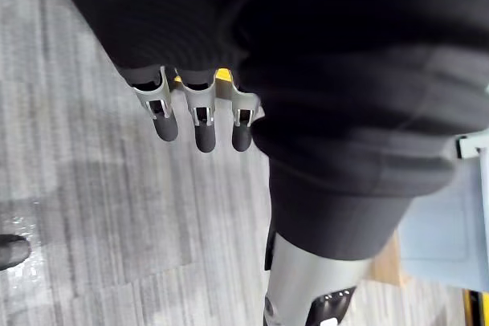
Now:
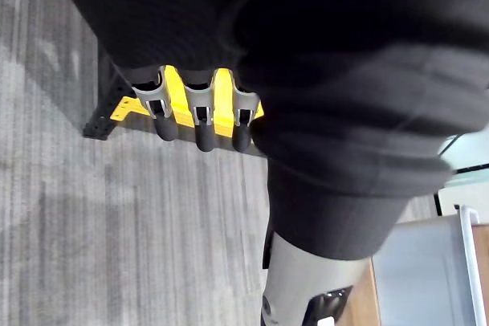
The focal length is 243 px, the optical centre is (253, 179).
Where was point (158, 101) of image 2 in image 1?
on the gripper
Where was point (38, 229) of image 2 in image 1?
[123, 179]
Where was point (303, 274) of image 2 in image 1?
on the gripper
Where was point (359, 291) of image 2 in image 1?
hidden
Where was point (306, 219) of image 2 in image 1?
on the gripper
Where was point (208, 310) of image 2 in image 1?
[253, 244]
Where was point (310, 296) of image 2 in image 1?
on the gripper
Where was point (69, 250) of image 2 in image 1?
[146, 196]
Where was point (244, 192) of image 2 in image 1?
hidden
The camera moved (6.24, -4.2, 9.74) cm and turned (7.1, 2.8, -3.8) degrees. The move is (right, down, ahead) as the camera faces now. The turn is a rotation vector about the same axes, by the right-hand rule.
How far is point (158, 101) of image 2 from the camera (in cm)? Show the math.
Same point in image 1: it moves with the camera, so can't triangulate
Depth ≈ 14.0 cm
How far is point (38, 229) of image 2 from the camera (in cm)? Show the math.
Same point in image 1: (123, 179)
Lens distortion: small
Without the rotation = (123, 179) rotated by (-7.1, -2.8, 3.8) degrees = (106, 200)
Disparity in x = 106 - 38 = 68 px
Pixels from centre = 106 - 253 = -147 px
Depth = (focal length * move right - pixels from centre * move ahead) / disparity = (243 * 6.24 - (-147) * 9.74) / 68 = (1516.32 - (-1431.78)) / 68 = 2948.1 / 68 = 43.4 cm
